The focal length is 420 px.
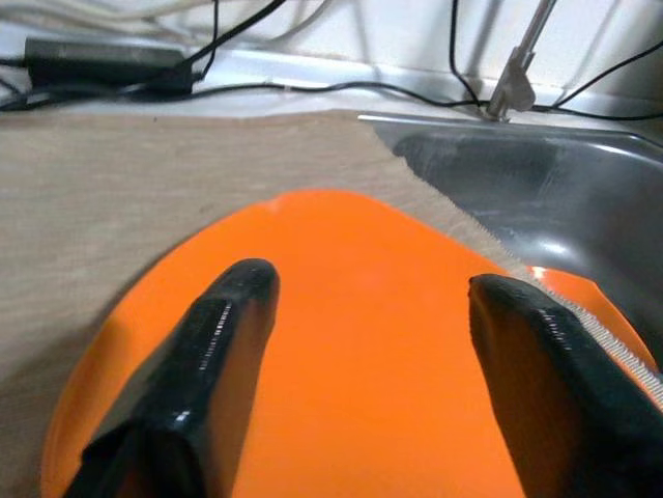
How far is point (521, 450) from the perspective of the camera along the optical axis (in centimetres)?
7.6

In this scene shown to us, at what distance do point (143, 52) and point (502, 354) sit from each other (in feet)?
1.388

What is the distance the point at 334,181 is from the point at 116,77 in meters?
0.218

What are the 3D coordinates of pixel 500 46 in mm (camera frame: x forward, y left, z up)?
(554, -223, 277)

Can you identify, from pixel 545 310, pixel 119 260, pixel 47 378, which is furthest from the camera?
pixel 119 260

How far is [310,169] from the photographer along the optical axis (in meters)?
0.329

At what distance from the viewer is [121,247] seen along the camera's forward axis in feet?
0.715

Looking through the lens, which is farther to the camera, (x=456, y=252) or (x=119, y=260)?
(x=456, y=252)

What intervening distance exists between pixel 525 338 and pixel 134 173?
10.67 inches

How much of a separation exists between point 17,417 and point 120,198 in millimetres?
141

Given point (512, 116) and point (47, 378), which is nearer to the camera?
point (47, 378)

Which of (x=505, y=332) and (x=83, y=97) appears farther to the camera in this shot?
(x=83, y=97)

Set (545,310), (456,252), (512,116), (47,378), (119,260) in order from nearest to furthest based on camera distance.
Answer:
(545,310), (47,378), (119,260), (456,252), (512,116)

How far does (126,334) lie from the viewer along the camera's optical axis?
0.173 metres

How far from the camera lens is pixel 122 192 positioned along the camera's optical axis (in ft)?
0.847

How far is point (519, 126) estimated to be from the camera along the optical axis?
21.69 inches

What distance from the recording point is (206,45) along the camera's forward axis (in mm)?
392

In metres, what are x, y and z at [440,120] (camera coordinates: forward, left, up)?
(0.497, -0.127, 0.157)

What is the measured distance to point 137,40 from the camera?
394 mm

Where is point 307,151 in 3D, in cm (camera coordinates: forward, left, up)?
(35.1, 2.3, 8.5)

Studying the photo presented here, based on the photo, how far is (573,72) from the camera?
629 millimetres

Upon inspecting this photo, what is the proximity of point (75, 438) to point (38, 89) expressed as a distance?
311mm

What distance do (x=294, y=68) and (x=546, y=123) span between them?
367 mm
